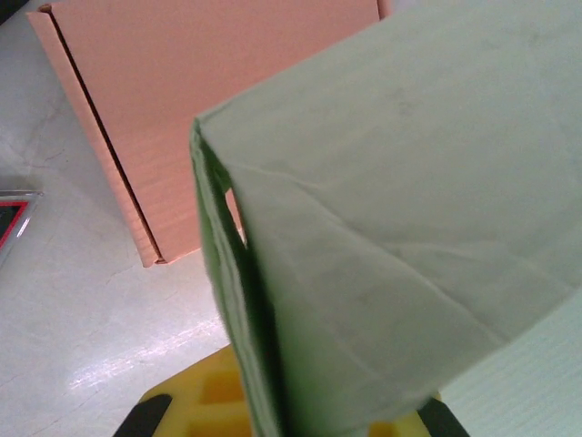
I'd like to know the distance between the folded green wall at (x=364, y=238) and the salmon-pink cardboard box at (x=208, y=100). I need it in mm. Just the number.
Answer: 106
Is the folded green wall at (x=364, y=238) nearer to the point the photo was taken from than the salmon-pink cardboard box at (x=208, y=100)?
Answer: Yes
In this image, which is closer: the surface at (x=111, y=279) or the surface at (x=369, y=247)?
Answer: surface at (x=369, y=247)
